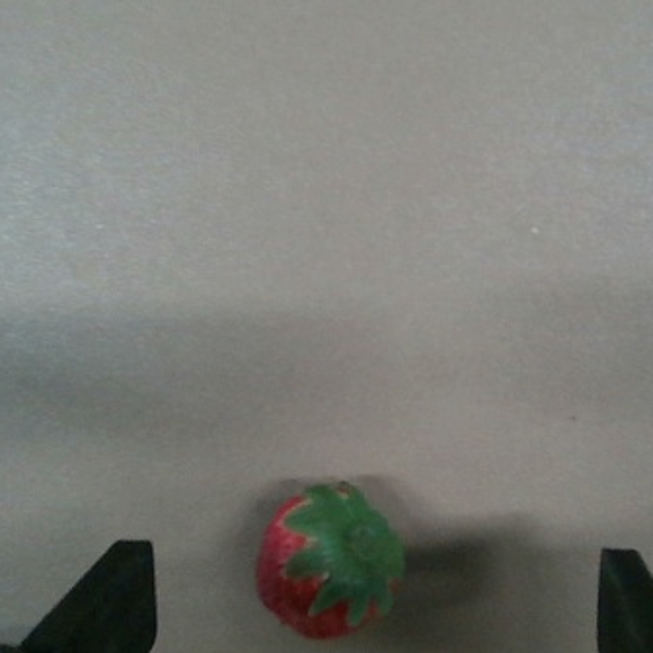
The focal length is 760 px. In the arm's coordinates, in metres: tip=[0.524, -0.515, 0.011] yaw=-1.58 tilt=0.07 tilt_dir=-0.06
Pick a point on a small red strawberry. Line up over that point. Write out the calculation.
Small red strawberry: pixel (330, 564)
Where the gripper would land: (377, 590)
Error right in the image ≈ -0.008 m
Error up in the image ≈ 0.010 m
Image right, in the arm's axes = (cos(yaw), sin(yaw)) = (cos(-1.58), sin(-1.58)) = (-0.009, -1.000)
Image up, in the arm's axes = (-sin(yaw), cos(yaw)) = (1.000, -0.009)
Move = error right × image right + error up × image up = -0.008 × (-0.009, -1.000) + 0.010 × (1.000, -0.009) = (0.010, 0.008) m
New position = tip + move = (0.524, -0.515) + (0.010, 0.008) = (0.534, -0.507) m
Distance to move = √(0.010² + 0.008²) = 0.013 m
Lined up before moving (within 0.02 m)? 0.013 < 0.02, so yes
